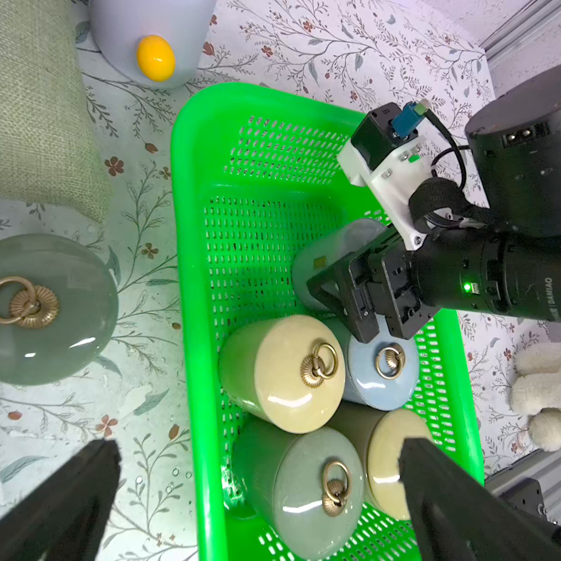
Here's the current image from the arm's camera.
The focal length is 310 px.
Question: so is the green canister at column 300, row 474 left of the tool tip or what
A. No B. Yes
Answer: A

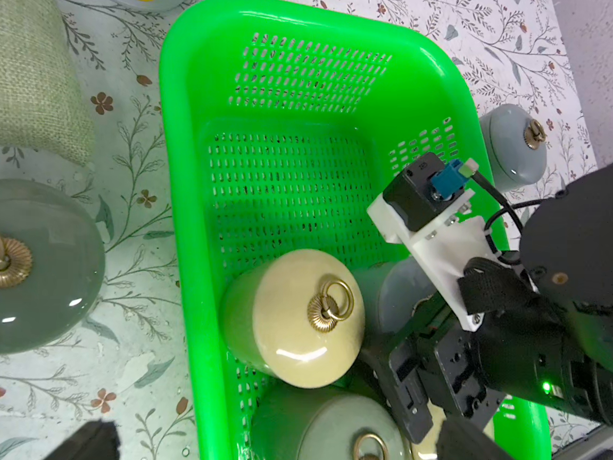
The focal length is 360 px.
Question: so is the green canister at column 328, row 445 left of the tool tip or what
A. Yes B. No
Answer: B

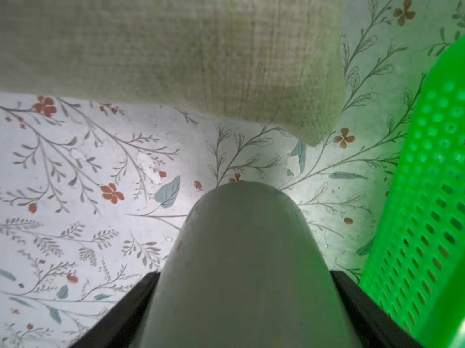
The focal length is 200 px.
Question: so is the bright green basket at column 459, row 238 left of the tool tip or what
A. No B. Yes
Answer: A

